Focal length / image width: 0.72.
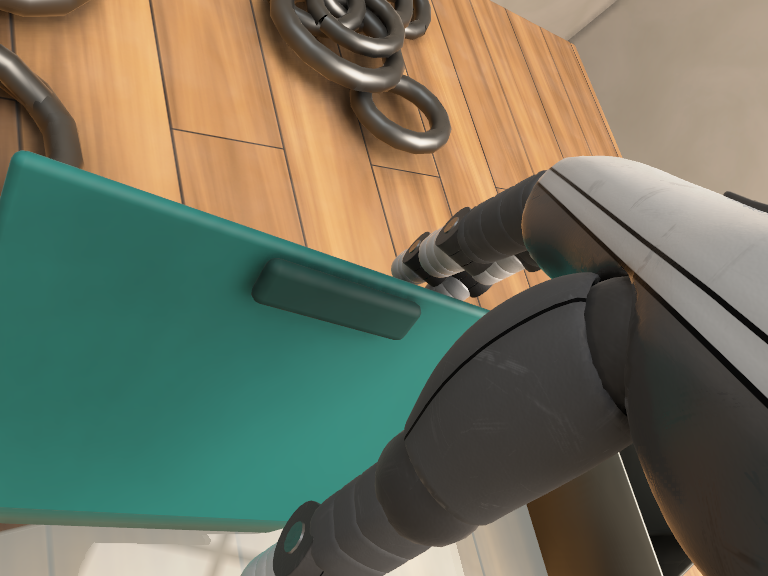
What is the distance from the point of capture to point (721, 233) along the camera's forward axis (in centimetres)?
7.3

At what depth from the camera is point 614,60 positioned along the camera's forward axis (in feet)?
8.169

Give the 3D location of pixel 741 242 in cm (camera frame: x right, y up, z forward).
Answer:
(4.4, 0.6, 6.9)

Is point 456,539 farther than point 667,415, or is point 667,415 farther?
point 456,539

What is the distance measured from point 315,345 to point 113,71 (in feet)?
1.021

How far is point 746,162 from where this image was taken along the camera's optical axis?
6.891ft

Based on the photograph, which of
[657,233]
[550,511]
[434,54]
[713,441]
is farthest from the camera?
[434,54]

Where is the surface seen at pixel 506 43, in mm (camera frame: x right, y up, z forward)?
(173, 346, 786)

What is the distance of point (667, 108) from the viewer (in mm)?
2317

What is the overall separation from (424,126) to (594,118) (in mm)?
434

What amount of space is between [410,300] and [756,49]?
2521mm

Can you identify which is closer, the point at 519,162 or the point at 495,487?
the point at 495,487

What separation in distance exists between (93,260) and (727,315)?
0.126 meters

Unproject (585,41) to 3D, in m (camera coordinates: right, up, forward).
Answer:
(0.941, 1.151, 2.596)

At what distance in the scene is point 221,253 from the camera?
137 mm

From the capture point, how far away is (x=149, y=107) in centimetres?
38.2

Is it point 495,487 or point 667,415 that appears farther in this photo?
point 495,487

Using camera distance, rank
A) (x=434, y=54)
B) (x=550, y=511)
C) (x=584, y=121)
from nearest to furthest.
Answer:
(x=550, y=511) < (x=434, y=54) < (x=584, y=121)

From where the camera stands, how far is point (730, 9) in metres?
2.139

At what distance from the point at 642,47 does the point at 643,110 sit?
0.893ft

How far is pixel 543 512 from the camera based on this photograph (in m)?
0.433

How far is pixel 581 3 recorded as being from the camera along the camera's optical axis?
2442mm

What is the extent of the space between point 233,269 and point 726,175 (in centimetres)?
246.8
